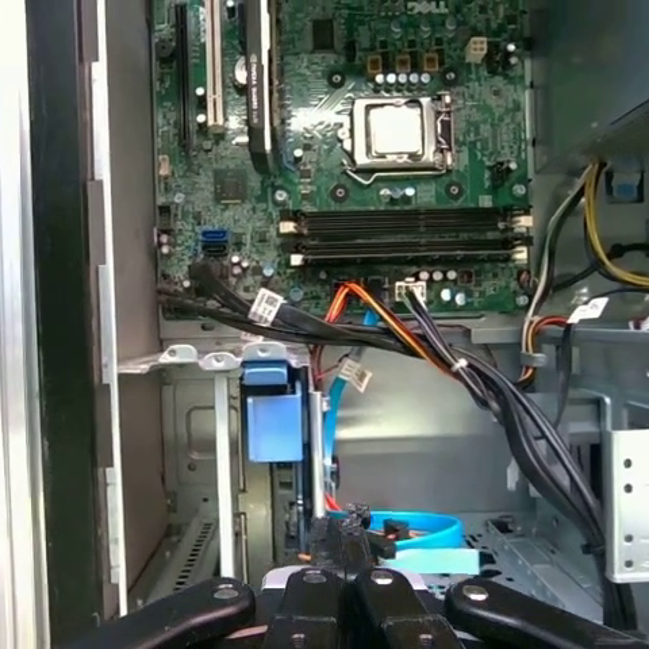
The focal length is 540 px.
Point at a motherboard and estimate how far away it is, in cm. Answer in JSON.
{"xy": [342, 138], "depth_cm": 34.9}
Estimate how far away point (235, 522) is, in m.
0.218
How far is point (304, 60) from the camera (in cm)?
35.1
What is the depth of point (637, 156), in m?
0.328
